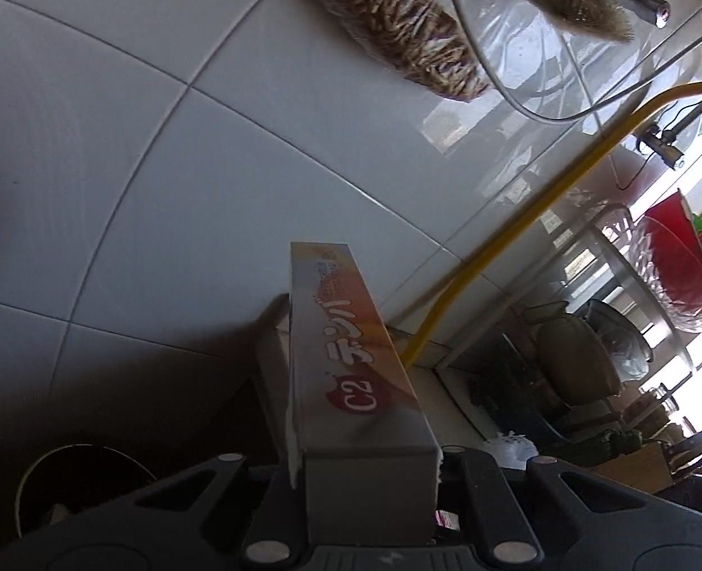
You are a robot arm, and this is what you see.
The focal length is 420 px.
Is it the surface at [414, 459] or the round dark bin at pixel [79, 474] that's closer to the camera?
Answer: The surface at [414, 459], by the look of it.
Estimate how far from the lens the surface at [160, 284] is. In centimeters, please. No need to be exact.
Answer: Roughly 35 cm.
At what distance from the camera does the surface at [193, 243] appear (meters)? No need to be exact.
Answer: Maybe 0.34 m.
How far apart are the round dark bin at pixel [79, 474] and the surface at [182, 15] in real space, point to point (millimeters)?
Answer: Somewhere around 510 mm.
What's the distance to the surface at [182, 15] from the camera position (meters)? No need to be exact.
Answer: About 0.21 m.
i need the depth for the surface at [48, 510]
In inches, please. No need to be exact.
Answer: Depth: 14 in.
